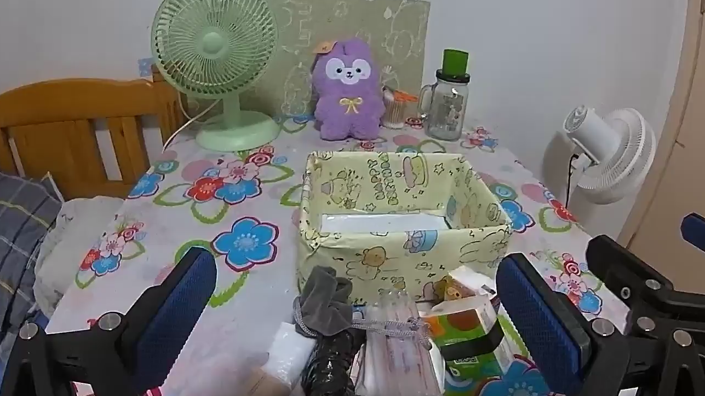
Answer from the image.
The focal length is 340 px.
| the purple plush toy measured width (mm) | 130 |
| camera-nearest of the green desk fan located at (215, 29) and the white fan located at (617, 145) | green desk fan |
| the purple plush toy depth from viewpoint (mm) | 649 |
